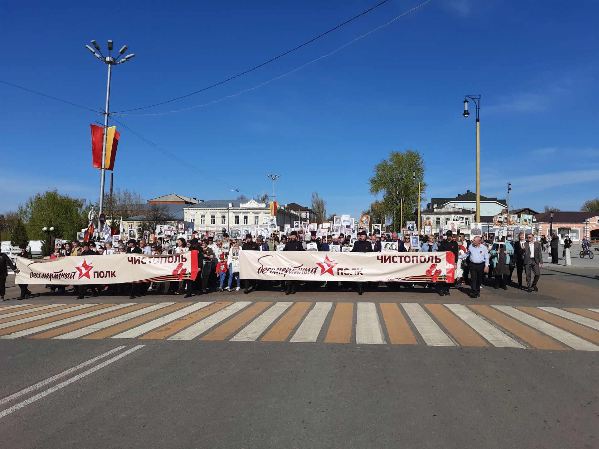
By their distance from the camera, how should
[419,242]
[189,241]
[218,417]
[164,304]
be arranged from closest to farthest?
[218,417] → [164,304] → [189,241] → [419,242]

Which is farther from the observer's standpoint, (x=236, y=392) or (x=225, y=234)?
(x=225, y=234)

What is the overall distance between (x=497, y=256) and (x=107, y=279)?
13411mm

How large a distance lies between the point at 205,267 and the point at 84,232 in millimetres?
15466

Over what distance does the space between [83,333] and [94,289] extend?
634 cm

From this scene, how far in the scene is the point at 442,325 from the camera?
309 inches

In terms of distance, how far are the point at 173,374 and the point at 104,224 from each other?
60.7 ft

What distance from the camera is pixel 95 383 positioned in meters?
4.88

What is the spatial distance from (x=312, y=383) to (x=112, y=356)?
3224 millimetres

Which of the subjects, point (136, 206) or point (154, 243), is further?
point (136, 206)

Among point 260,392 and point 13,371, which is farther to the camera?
point 13,371

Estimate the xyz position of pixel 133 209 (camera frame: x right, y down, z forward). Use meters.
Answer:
(-29.92, -2.74, 69.44)

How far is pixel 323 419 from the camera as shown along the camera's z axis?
3879mm

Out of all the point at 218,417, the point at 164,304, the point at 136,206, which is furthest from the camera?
the point at 136,206

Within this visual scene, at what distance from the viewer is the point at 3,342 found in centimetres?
693

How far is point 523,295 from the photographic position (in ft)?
39.4

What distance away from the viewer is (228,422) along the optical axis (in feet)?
12.6

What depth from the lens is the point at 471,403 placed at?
4.25 meters

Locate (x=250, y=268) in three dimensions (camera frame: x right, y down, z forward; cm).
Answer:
(-164, 148, 1288)

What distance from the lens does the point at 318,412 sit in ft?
13.2

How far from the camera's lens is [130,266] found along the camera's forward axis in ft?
41.1

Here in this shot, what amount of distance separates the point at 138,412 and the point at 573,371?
5.53 m

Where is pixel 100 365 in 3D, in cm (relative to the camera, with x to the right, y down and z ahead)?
(-286, 202, 551)
